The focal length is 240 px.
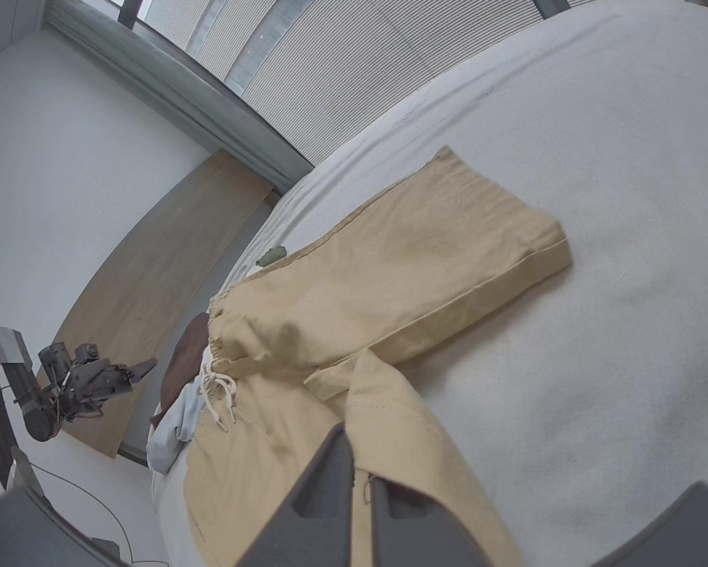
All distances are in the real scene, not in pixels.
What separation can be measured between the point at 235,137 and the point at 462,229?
4.517 feet

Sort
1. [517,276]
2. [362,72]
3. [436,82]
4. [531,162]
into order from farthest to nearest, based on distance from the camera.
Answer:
[362,72] → [436,82] → [531,162] → [517,276]

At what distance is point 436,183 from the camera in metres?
0.243

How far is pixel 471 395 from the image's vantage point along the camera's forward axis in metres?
0.109

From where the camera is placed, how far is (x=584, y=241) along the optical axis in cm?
10.2

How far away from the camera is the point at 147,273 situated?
81.7 cm

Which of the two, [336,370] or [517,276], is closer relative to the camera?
[517,276]

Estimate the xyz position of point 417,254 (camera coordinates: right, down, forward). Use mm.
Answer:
(51, -23, 192)

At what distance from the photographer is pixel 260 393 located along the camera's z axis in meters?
0.235

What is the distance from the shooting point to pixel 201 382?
314mm

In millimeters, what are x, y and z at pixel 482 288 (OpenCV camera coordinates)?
(64, 2, 114)

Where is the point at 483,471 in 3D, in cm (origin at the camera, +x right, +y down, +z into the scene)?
(5.7, 8.2, 8.2)

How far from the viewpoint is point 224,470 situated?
0.218m

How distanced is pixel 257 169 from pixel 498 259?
144.7 centimetres

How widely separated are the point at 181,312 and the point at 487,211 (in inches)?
42.24

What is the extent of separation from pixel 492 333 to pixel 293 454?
0.157 metres

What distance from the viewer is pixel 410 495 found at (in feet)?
0.173

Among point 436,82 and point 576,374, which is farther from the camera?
point 436,82

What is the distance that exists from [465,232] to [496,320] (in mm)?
72

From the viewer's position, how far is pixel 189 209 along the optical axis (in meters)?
1.004

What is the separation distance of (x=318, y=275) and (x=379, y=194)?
0.464ft

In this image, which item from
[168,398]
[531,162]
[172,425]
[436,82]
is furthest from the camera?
[436,82]

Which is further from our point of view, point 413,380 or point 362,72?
point 362,72
